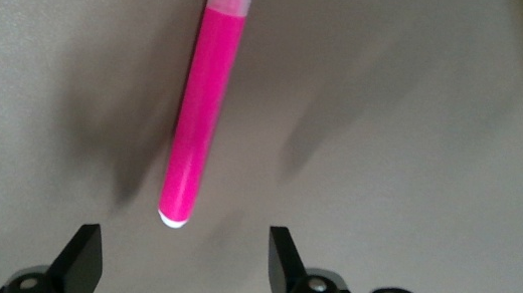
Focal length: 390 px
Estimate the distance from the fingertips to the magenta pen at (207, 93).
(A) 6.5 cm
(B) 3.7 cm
A

